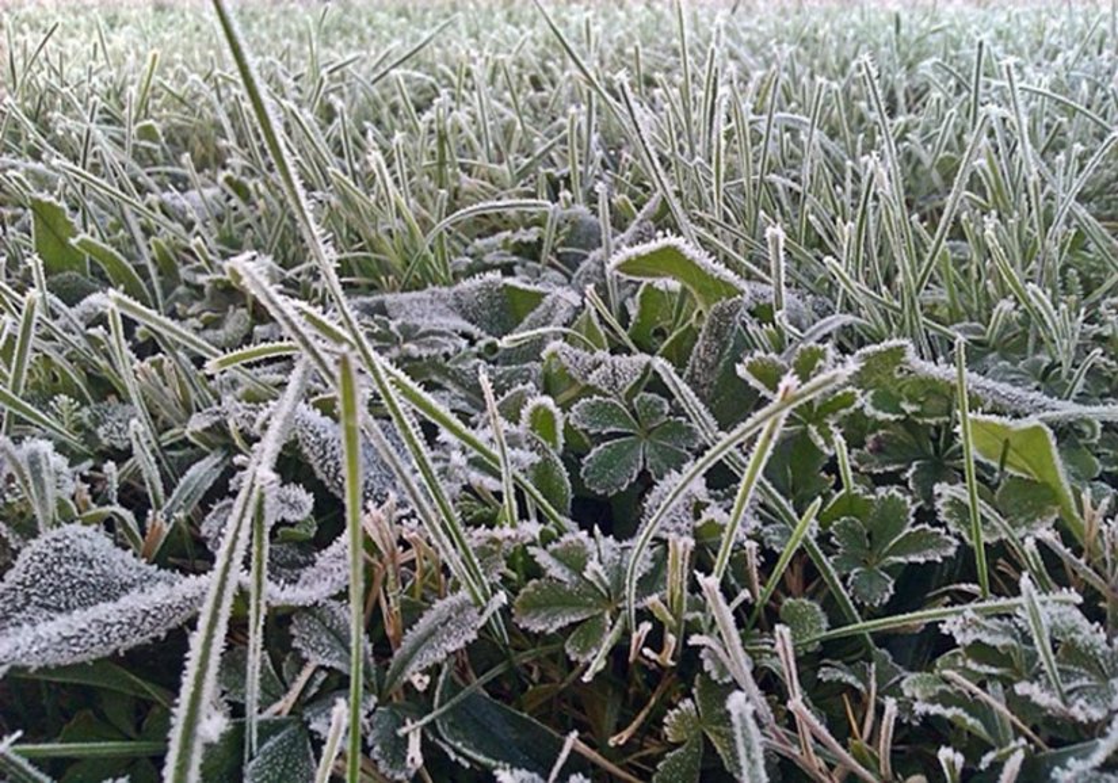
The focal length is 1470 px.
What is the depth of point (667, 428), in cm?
32.4
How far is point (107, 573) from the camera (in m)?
0.285
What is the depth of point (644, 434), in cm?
32.4
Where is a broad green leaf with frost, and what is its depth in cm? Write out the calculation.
Position in the image: (496, 733)
Opposite edges: (435, 702), (580, 770)
Apparent size = sqrt((580 - 435)**2 + (770 - 702)**2) = 160 px
Actual size ~ 3.0 cm
Depth = focal length * actual size / apparent size = 1470 * 3.0 / 160 = 27.6 cm
